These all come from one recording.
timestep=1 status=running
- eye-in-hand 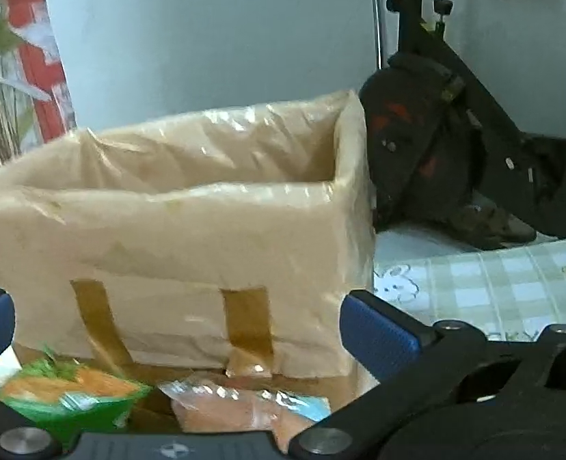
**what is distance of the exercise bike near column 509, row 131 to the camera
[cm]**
111.2

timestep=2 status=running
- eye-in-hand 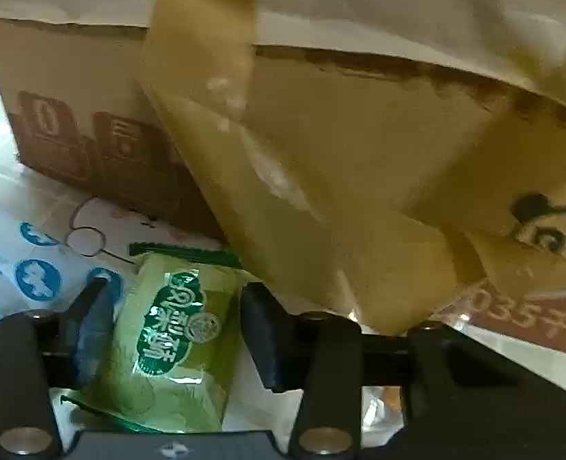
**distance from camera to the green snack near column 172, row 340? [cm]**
12.8

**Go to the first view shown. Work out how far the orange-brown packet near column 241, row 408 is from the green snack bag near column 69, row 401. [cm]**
9.6

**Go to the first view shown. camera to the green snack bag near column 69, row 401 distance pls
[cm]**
24.5

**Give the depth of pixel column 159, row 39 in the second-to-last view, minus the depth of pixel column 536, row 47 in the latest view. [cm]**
117.3

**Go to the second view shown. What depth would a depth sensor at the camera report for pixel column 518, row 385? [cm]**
7.4

